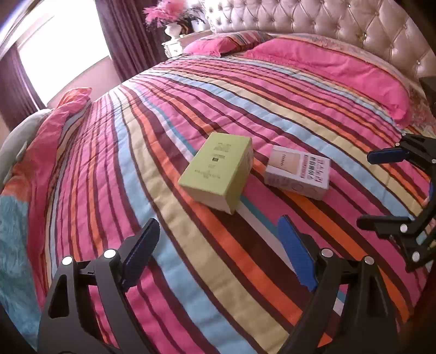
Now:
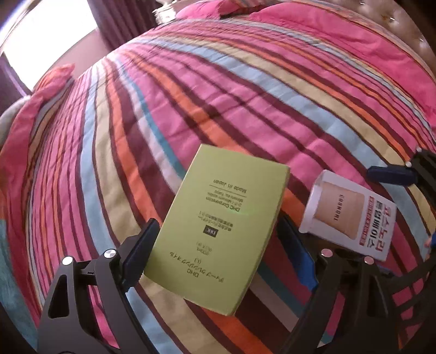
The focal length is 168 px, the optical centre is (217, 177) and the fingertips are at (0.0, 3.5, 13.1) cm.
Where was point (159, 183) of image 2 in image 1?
[184, 163]
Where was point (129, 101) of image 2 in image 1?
[156, 120]
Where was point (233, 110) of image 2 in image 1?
[228, 125]
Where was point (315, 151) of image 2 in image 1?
[276, 141]
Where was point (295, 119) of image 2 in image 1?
[266, 127]
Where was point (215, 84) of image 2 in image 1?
[218, 110]
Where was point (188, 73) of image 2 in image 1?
[199, 103]
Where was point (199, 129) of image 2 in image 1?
[207, 135]
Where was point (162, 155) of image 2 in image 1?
[185, 148]
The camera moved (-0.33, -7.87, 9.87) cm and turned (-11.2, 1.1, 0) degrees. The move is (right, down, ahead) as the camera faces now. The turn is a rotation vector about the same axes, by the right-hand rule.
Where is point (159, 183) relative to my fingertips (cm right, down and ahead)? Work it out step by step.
Same point in image 1: (184, 163)
Lens distortion: small
With the camera's turn undone = (184, 163) rotated by (11.2, -1.1, 0) degrees = (179, 129)
Parallax in y = 129 - 183 = -54 px
Pixels from centre = 129 - 177 = -48 px
Depth = (focal length × move down - pixels from centre × move ahead) / parallax = (168 × (-7.87) - (-48) × 9.87) / (-54) = (-1322.16 - (-473.76)) / (-54) = -848.4 / (-54) = 15.7 cm
Right of the camera ≈ -5.7 cm
Down from the camera ≈ 0.6 cm
From the fingertips = (right, down, depth) - fingertips = (-5.7, 0.6, 15.7) - (0.0, 3.5, 13.1) = (-5.7, -2.9, 2.6) cm
Between the fingers? no
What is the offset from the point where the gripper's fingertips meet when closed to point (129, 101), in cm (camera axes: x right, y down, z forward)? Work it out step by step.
Same point in image 1: (156, 120)
Lens distortion: too large to triangulate
Depth ≈ 23.8 cm
Right of the camera ≈ -15.3 cm
Down from the camera ≈ -13.1 cm
From the fingertips = (right, down, depth) - fingertips = (-15.3, -13.1, 23.8) - (0.0, 3.5, 13.1) = (-15.3, -16.6, 10.7) cm
Between the fingers? no
